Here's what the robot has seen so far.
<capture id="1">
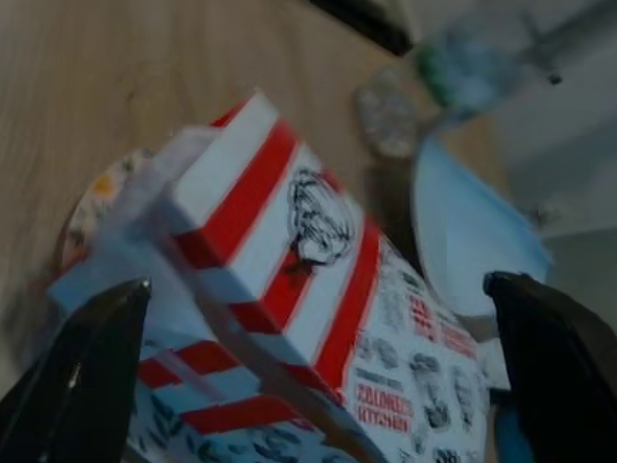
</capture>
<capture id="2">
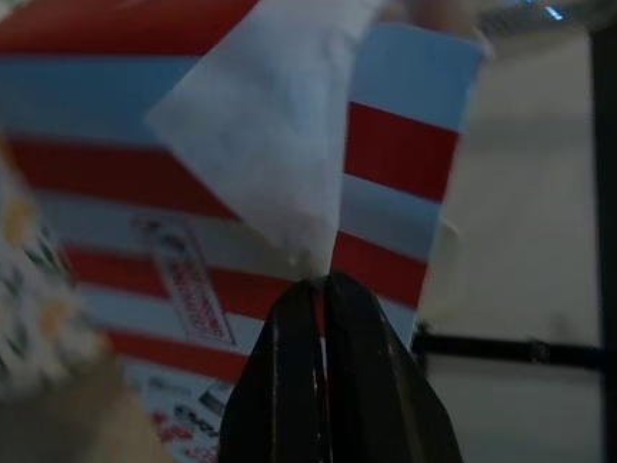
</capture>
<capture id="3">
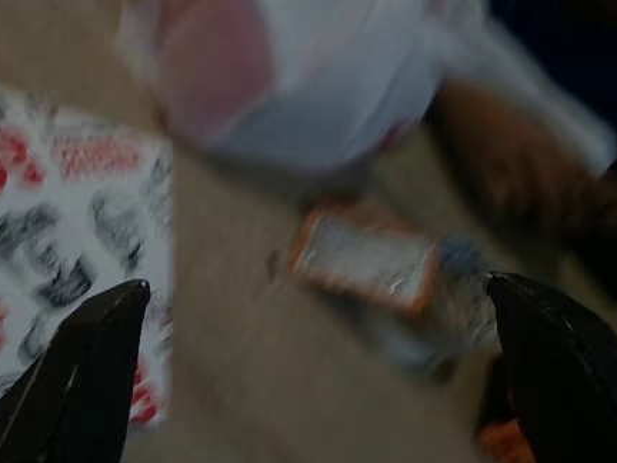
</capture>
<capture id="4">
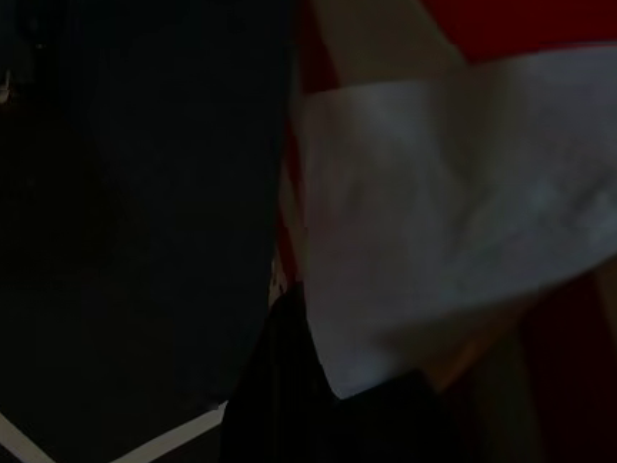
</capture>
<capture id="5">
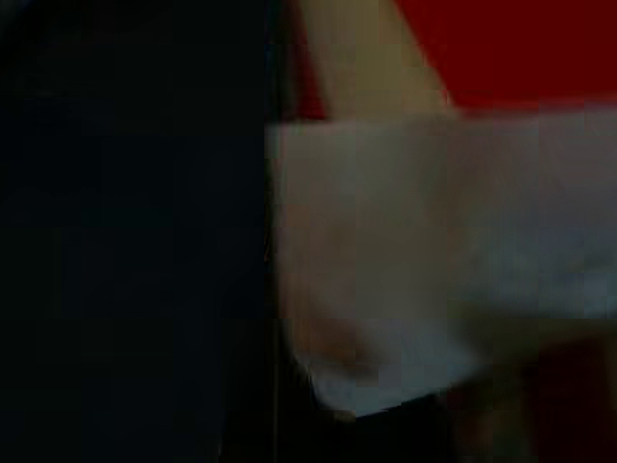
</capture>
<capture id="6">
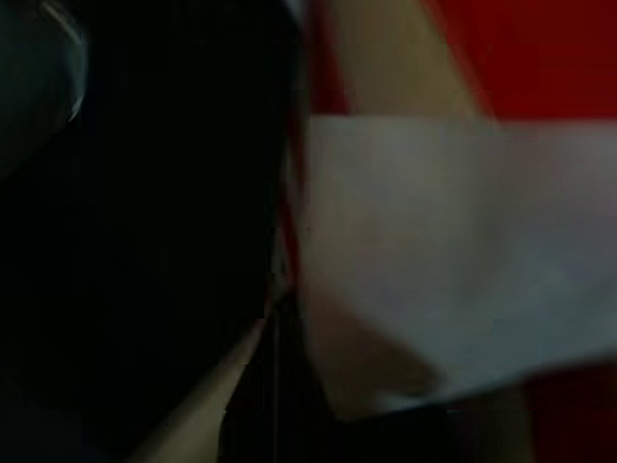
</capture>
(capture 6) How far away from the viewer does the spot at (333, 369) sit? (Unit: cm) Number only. 7.3
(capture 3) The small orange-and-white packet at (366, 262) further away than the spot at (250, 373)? Yes
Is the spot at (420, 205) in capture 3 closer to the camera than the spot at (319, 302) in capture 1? No
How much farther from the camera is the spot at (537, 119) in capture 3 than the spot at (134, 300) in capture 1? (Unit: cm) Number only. 38.2
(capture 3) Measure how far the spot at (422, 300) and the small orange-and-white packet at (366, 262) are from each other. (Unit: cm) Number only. 3.7
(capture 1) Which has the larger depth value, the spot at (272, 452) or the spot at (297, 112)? spot at (297, 112)
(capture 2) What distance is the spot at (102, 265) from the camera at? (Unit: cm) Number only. 14.0
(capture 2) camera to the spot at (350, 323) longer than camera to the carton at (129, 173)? No
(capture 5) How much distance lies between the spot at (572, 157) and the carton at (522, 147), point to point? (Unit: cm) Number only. 0.7
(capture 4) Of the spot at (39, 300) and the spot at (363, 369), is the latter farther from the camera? No
